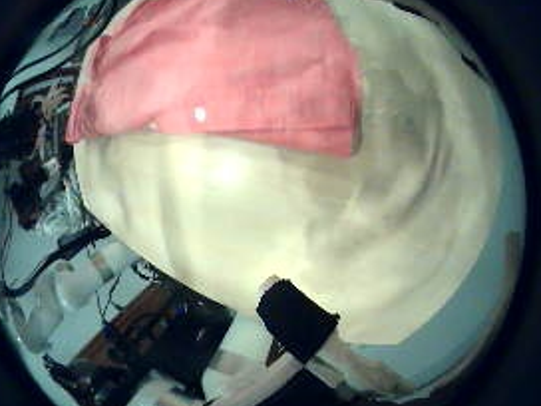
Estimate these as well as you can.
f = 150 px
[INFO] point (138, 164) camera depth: 18.6 centimetres
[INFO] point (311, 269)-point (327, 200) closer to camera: point (327, 200)
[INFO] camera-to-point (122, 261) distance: 29.4 centimetres
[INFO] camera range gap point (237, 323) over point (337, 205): 10.4 centimetres
